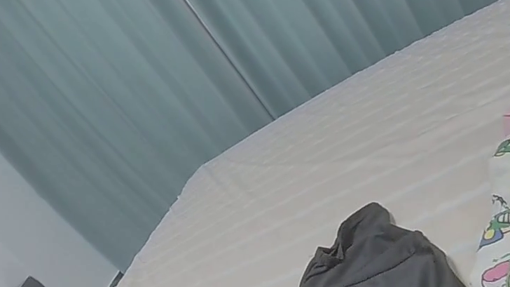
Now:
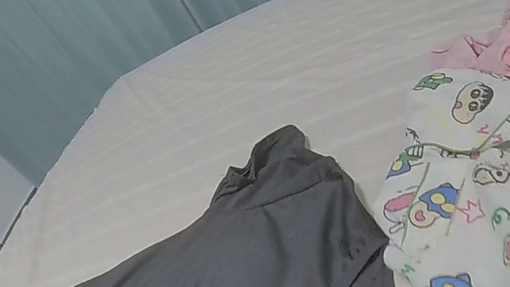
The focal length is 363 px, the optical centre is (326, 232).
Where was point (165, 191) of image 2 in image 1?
[253, 273]
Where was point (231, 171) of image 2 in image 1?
[319, 251]
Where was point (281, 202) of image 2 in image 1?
[372, 280]
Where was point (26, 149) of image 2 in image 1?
[111, 235]
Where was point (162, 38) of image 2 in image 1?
[237, 128]
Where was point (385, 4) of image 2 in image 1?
[449, 75]
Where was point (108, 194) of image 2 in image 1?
[196, 277]
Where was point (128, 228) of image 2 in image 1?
out of view
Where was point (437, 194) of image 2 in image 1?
out of view
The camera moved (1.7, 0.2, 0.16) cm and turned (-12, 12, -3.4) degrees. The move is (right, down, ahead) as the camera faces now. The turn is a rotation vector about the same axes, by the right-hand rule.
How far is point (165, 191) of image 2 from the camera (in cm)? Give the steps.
Match in image 1: (253, 273)
Lens distortion: too large to triangulate
Depth ~ 54.9 cm
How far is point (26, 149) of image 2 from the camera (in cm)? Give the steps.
Match in image 1: (111, 235)
Lens distortion: too large to triangulate
Depth ~ 189.4 cm
